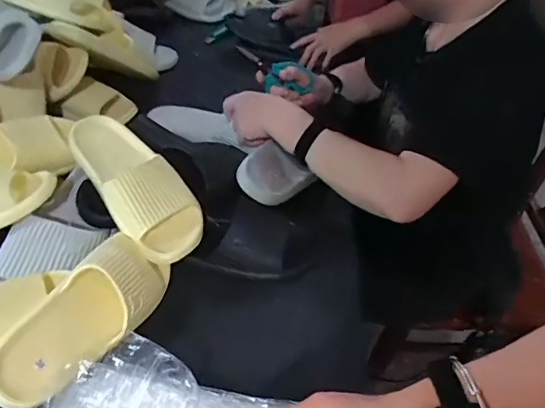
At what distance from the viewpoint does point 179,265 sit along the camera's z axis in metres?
0.65

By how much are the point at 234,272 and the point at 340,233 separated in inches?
8.85

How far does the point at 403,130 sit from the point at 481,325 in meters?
0.47

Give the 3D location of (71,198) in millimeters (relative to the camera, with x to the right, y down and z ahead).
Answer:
(-281, -7, 664)

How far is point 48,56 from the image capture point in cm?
85.6

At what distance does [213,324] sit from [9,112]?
19.23 inches

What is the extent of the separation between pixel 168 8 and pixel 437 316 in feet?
3.65

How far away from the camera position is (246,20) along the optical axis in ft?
3.91

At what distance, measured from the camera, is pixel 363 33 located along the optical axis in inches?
40.77

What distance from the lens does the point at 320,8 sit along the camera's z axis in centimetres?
135.7

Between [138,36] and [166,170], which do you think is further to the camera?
[138,36]

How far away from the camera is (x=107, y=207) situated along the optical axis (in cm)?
63.1

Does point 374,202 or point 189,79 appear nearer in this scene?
point 374,202

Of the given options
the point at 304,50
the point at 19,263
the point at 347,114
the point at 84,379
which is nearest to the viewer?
the point at 84,379

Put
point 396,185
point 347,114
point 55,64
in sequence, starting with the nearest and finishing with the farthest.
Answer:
1. point 396,185
2. point 55,64
3. point 347,114

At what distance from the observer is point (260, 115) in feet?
2.40

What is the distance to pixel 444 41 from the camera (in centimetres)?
76.3

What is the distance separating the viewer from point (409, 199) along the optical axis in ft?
2.15

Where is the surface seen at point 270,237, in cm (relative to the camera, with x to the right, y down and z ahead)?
(-0.3, 4.7, 67.7)

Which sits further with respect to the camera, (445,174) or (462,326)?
(462,326)

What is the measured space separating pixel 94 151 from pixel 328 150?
33.1 cm

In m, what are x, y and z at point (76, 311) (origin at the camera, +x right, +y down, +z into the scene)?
(-0.224, 0.123, 0.544)

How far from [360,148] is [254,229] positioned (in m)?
0.19
